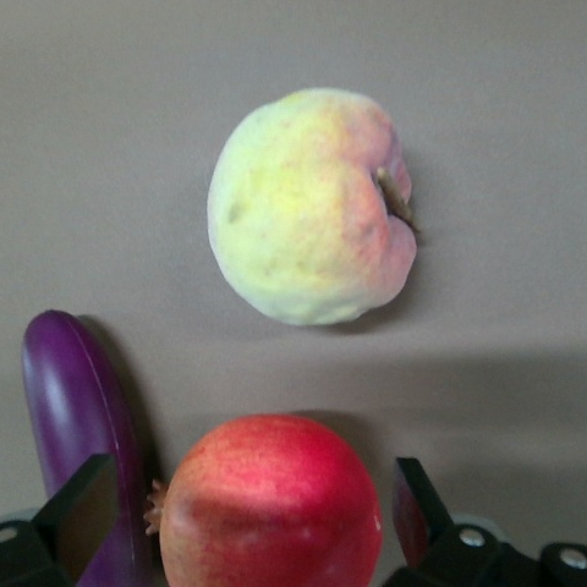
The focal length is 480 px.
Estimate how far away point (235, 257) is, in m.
0.150
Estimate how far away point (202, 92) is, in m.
0.220
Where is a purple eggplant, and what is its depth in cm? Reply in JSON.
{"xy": [80, 412], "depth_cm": 19.9}
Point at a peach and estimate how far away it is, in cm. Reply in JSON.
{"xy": [313, 229], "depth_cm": 13.6}
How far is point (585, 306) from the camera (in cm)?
18.8
